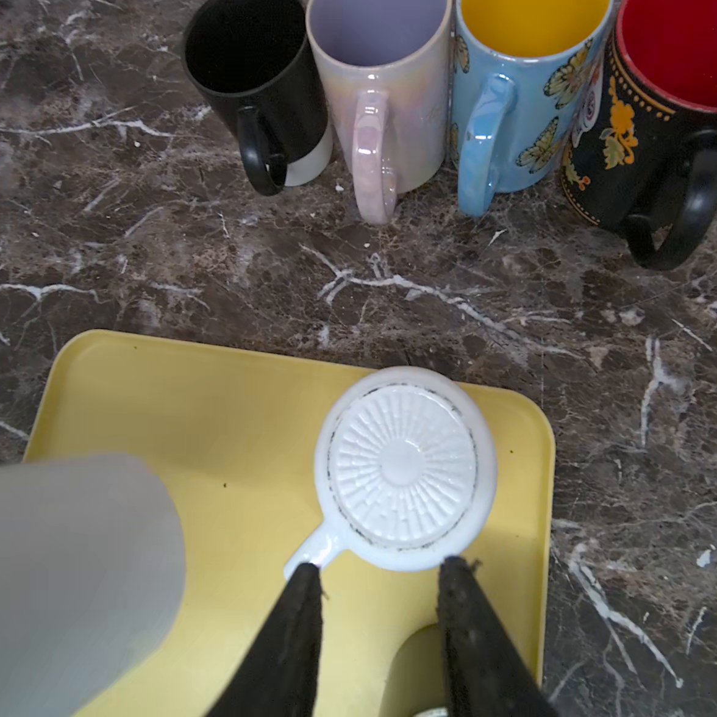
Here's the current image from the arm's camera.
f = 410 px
When shrinking the frame from the left edge only, which survives the crop longest, the plain black ceramic mug at <249, 63> or the white ceramic mug at <407, 466>? the white ceramic mug
Shove the plain black ceramic mug at <249, 63> away from the white ceramic mug at <407, 466>: does it go right or left in this picture? left
Reading the photo row by row from the bottom, which of the white ceramic mug at <407, 466> or the plain black ceramic mug at <249, 63> would you reach first? the white ceramic mug
Would the plain black ceramic mug at <249, 63> take up less of the picture if it were relocated to the white ceramic mug at <407, 466>'s position? no
